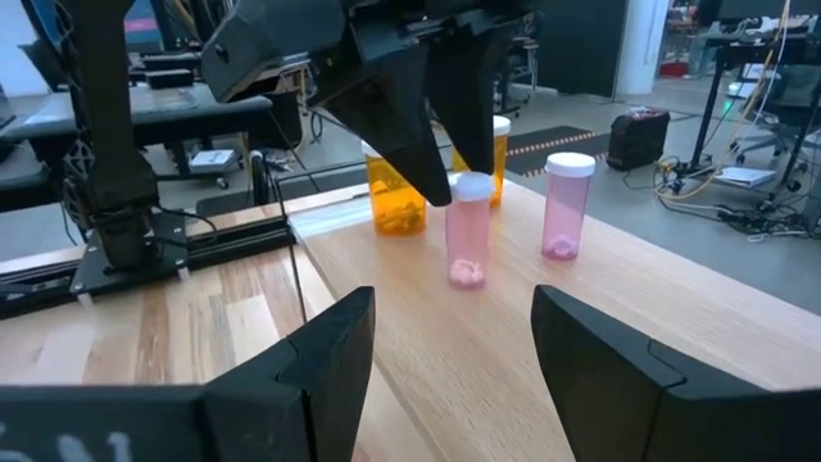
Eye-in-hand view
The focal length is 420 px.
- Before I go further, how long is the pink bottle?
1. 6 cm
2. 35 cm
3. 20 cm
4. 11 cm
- 1
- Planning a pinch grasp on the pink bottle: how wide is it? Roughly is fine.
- 2 cm.
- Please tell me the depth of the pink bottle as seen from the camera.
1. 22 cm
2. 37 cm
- 1
